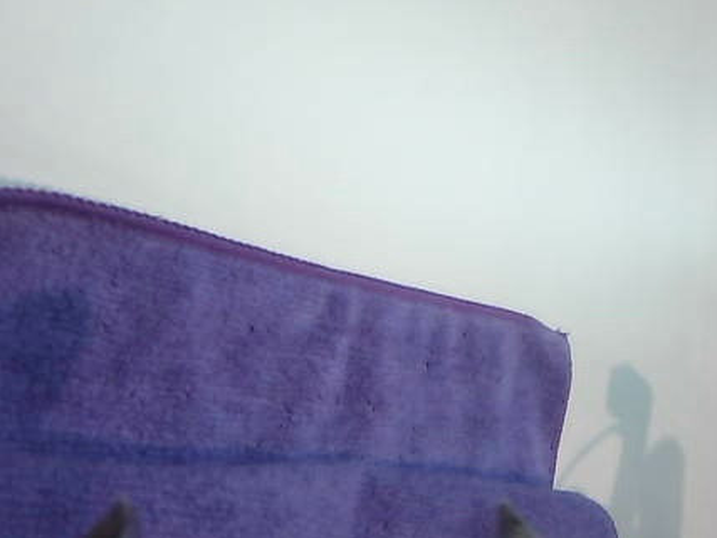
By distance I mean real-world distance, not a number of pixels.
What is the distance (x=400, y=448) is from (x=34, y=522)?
13.3cm

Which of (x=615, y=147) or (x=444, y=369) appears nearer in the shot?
(x=444, y=369)

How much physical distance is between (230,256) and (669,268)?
339 mm

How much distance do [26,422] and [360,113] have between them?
0.14m

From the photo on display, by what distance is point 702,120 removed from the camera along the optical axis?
50.0 centimetres

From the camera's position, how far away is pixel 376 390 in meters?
0.26

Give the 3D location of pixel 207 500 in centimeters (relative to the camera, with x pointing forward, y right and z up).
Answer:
(19.8, -3.8, -5.8)

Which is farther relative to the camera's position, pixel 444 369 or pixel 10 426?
pixel 444 369

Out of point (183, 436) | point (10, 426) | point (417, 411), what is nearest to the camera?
point (10, 426)

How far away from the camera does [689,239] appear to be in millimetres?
487

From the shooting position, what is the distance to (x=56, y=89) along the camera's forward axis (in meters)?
0.18

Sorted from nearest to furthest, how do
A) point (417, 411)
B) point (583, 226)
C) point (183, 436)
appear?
point (183, 436)
point (417, 411)
point (583, 226)

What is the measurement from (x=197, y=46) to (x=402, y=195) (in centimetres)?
9.5

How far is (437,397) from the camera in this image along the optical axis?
288mm

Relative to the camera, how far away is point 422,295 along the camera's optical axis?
28.2 centimetres

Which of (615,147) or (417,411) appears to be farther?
(615,147)

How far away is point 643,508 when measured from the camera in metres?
0.44

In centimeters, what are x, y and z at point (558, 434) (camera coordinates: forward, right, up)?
(35.5, 9.3, -7.7)

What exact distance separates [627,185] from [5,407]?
13.56 inches

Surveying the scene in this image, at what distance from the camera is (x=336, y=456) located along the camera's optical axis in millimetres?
240

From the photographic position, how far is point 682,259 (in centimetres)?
48.0

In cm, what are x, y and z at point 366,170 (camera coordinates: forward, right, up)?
(25.8, 0.3, 3.4)

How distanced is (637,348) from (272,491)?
0.28 metres
